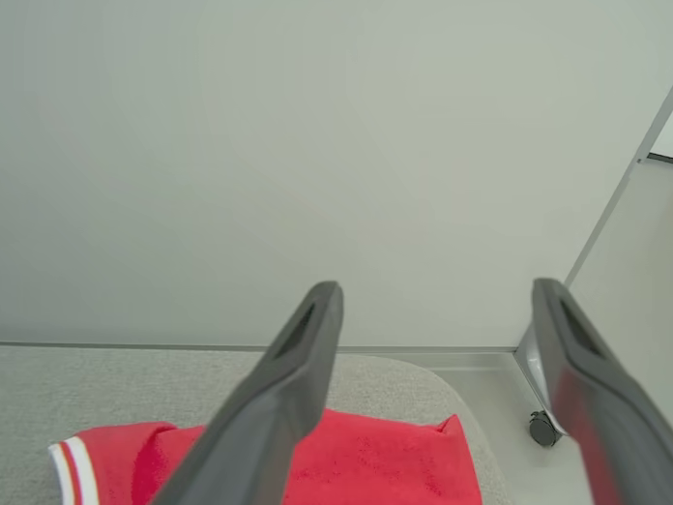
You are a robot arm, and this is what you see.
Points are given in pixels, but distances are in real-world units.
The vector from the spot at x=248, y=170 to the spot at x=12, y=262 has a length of 32.9 centimeters.
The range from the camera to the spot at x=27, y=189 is 62.8 centimeters.
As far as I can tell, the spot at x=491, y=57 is 59.1 centimeters from the camera.
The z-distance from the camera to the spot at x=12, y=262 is 68.4 centimeters.
